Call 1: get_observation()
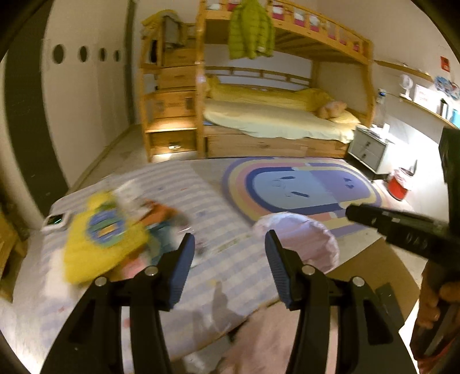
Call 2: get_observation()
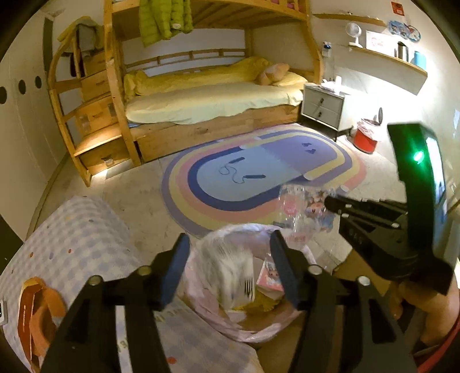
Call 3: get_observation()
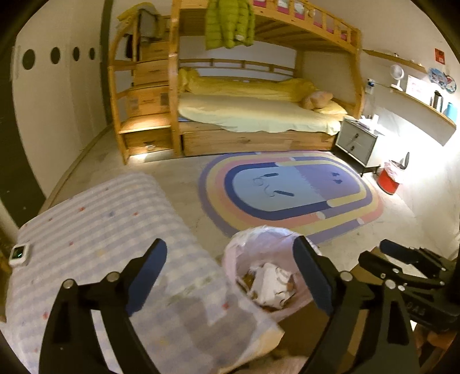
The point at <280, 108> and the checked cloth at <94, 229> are 5.5 feet apart.
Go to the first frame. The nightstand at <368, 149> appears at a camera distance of 4.2 feet.
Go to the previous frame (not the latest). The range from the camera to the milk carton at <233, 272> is 1.4 feet.
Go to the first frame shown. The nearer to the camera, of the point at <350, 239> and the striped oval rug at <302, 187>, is the point at <350, 239>.
